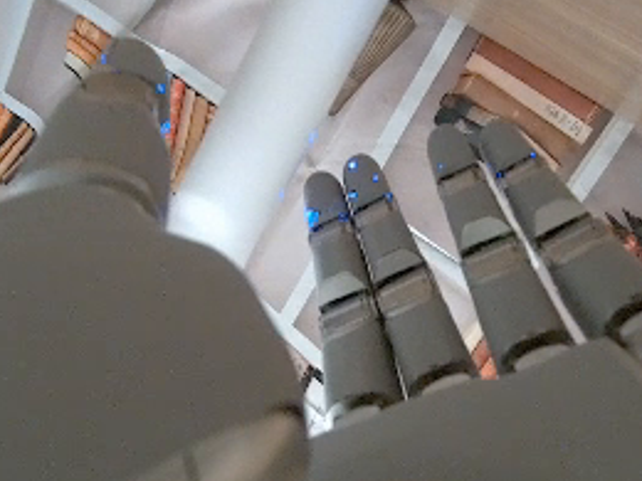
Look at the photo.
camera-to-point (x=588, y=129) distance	459 mm
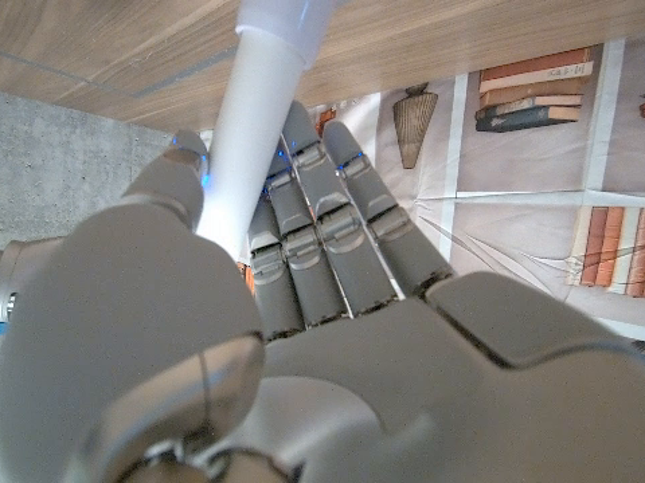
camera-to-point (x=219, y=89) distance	565 mm
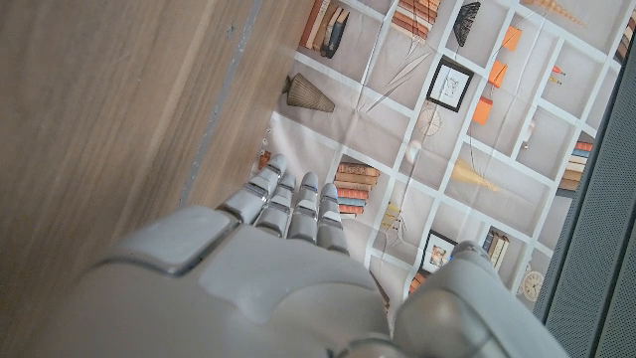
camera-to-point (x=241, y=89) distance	318 mm
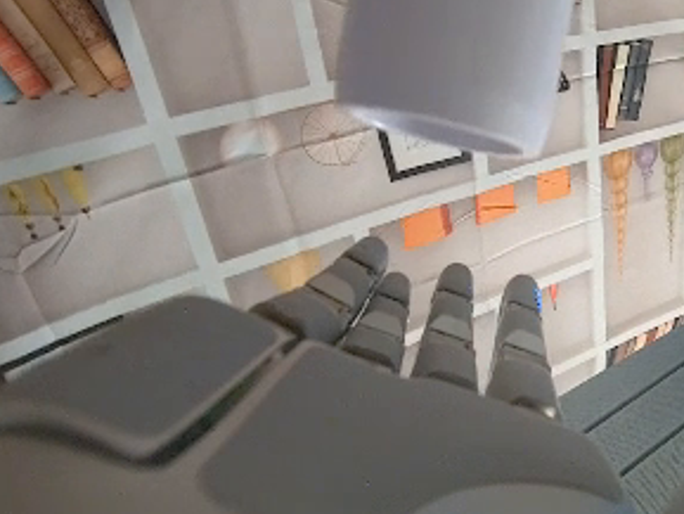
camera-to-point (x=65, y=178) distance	547 mm
